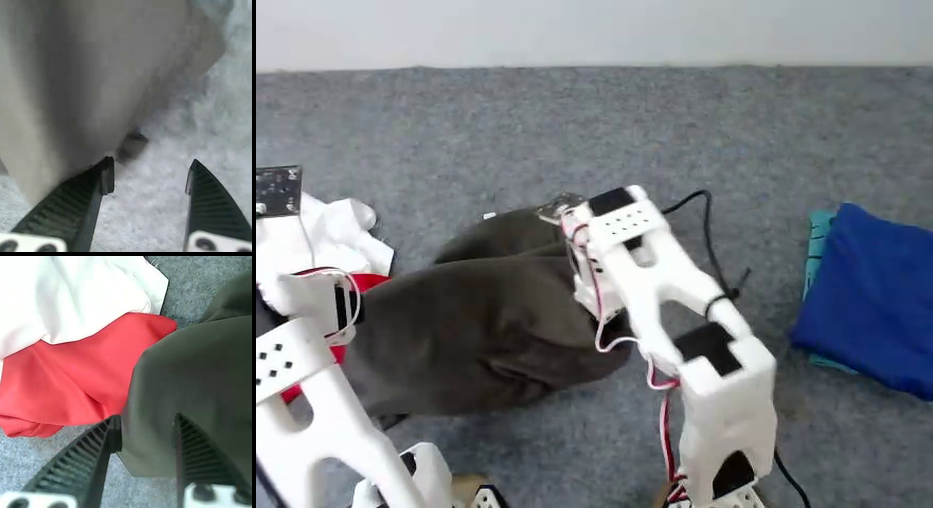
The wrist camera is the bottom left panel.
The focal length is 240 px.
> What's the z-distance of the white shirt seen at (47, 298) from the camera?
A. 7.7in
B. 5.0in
A
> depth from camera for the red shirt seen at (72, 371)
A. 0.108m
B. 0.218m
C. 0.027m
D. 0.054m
B
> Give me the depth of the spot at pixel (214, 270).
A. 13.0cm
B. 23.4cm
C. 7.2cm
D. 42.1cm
B
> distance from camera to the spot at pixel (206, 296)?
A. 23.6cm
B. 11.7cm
A
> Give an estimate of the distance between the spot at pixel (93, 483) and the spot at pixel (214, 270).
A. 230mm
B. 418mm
A
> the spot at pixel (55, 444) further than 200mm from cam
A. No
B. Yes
B
